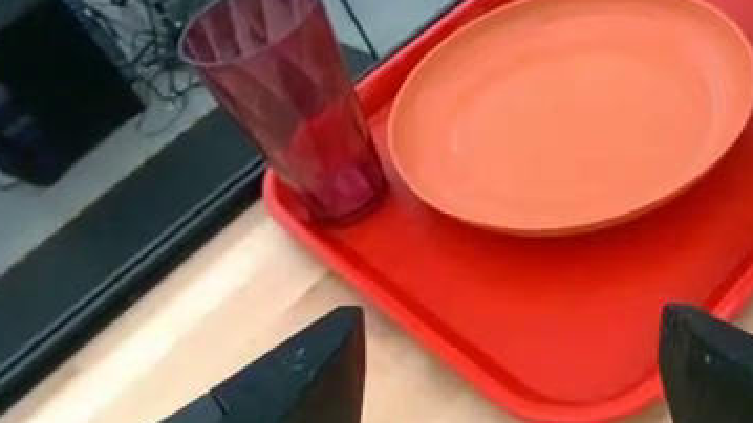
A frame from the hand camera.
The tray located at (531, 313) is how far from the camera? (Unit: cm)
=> The depth of the tray is 40cm.
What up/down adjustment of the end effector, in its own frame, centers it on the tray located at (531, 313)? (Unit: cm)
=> The gripper's vertical error to the tray located at (531, 313), expressed in its own frame, is 13cm down.
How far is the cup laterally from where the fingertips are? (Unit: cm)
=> The left-right offset of the cup with respect to the end effector is 10cm to the left.
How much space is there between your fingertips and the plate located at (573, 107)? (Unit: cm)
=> Distance from the fingertips to the plate: 41cm.
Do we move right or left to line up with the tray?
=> Horizontally, the tray is offset from the gripper to the right.
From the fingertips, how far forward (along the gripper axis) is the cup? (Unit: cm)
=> The approach-axis offset between the TCP and the cup is 31cm.
